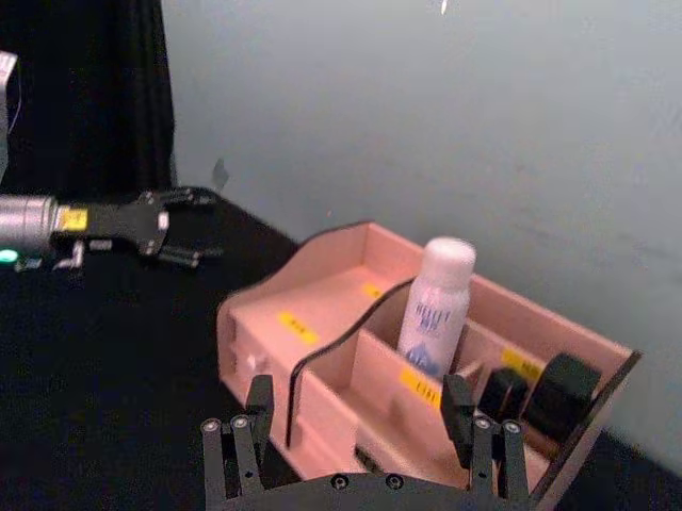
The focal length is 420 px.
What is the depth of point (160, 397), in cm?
38.9
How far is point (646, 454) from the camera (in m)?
0.391
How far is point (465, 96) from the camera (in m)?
0.446
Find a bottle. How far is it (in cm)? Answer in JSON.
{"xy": [437, 309], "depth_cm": 29.4}
